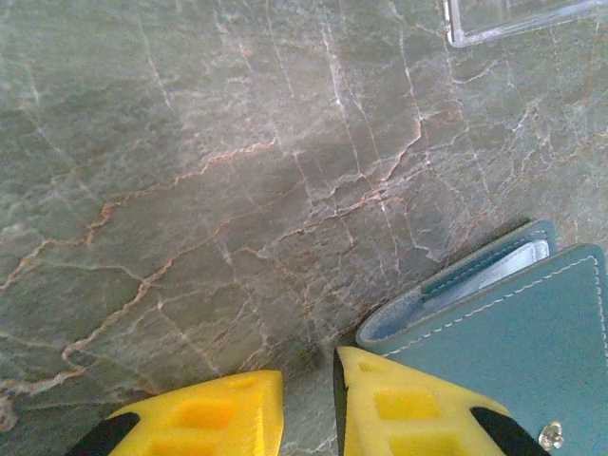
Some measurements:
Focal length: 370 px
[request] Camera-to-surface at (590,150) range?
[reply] 12.9 cm
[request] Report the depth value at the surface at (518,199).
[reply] 11.5 cm
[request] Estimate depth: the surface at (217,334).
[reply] 7.7 cm
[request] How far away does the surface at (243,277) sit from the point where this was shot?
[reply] 7.8 cm
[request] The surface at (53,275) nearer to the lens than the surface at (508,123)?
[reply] yes
